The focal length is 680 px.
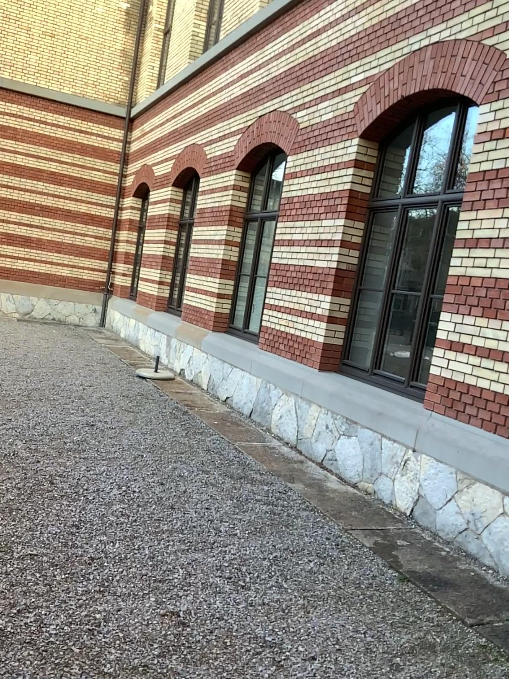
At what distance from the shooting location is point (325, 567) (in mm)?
4034

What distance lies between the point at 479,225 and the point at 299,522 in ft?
8.23

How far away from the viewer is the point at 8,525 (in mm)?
3959

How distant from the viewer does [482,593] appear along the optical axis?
396cm

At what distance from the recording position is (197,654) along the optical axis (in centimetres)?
292

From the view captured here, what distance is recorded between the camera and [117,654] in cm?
282

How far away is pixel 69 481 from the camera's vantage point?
4882 millimetres

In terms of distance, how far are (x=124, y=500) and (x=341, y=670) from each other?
2186 mm

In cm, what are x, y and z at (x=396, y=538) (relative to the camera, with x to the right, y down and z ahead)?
(97, 137, 465)

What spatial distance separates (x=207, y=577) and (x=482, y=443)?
2171 millimetres

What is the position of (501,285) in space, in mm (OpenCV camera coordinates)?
(1692, -366, 4688)

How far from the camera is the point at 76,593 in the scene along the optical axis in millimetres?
3282

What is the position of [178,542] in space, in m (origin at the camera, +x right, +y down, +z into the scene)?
(-0.47, 1.24, 4.11)

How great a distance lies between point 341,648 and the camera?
314 centimetres

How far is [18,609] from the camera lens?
120 inches

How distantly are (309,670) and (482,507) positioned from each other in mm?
2120
